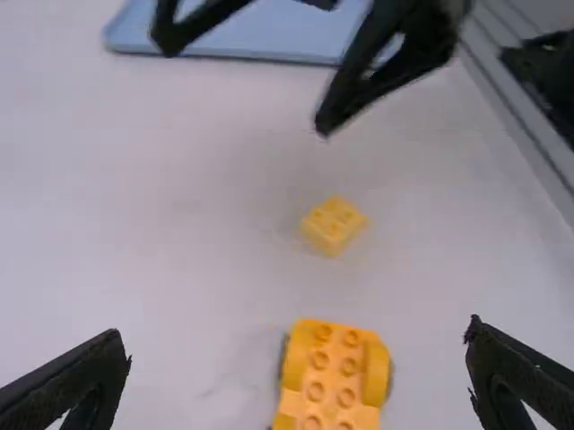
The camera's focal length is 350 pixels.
Q: camera to the small yellow block located at (333, 226) distance pls
A: 10.2 inches
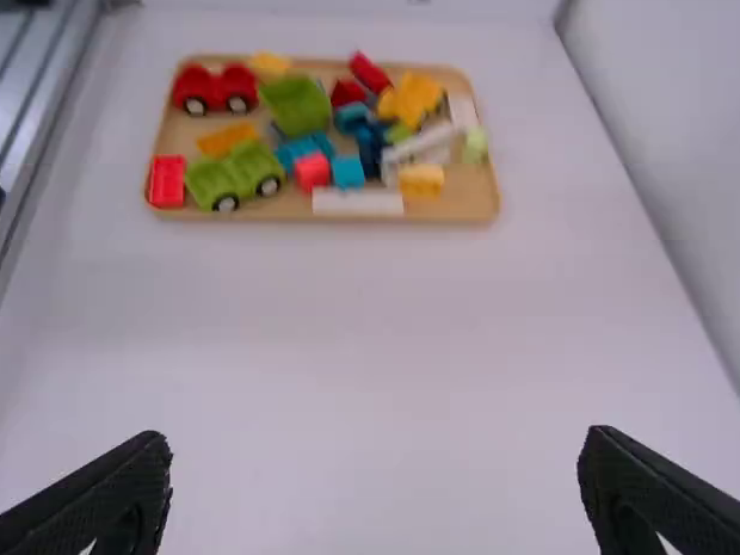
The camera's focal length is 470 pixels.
Q: camera to the small yellow block located at (421, 178) distance pls
A: 19.4 inches
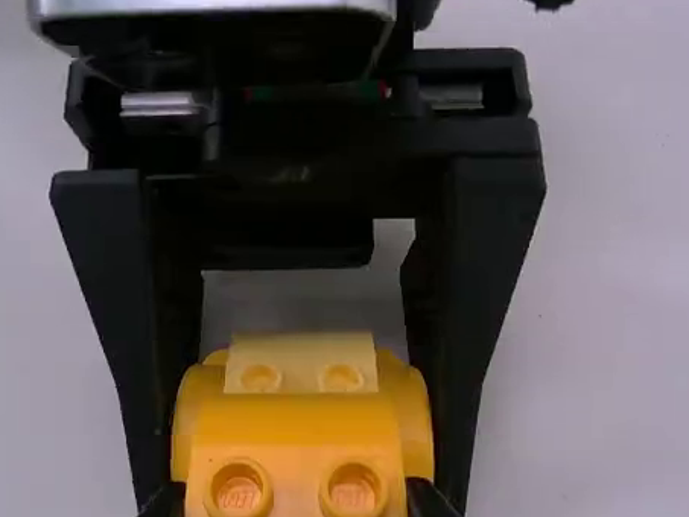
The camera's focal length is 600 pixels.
Q: camera to the point at (495, 53) distance pls
A: 5.3 inches
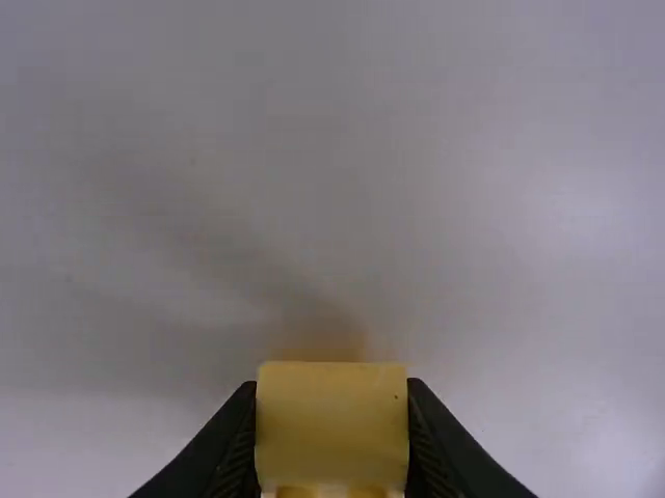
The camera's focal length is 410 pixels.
Q: camera to the point at (19, 460) distance pls
A: 4.3 inches
